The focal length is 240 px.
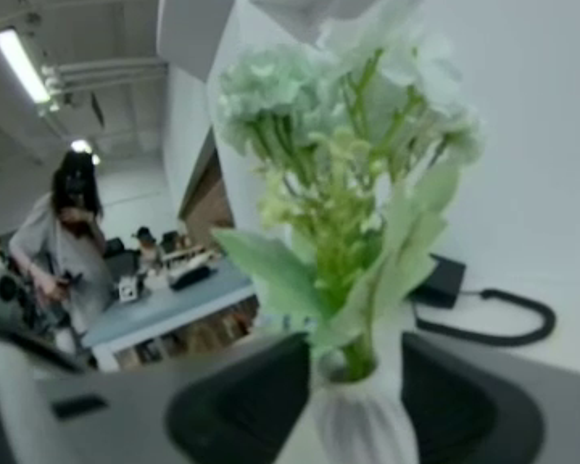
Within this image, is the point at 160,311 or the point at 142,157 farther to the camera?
the point at 142,157

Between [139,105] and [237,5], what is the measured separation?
3.936m

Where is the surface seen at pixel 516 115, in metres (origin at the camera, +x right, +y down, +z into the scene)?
(0.301, -0.160, 0.216)

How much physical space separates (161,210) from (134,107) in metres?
2.457

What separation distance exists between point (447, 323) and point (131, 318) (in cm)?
101.1

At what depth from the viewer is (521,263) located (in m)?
0.265

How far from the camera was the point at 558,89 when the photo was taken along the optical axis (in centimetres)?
15.4

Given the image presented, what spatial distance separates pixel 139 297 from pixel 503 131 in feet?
4.532

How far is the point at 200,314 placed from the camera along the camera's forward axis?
893mm

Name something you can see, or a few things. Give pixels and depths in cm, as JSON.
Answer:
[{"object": "white ribbed vase", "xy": [369, 432], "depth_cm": 10.2}]

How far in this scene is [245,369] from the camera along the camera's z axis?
7.3 cm

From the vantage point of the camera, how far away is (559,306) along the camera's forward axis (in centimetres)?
18.2

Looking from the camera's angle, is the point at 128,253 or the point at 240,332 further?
the point at 128,253

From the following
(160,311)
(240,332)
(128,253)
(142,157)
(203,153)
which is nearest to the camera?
(160,311)

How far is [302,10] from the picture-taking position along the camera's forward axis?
51.4 centimetres

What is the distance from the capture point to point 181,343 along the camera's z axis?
7.369ft

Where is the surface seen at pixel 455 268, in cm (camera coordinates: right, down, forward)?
(27.3, 6.6, 34.3)

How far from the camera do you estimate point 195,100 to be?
1.284 m
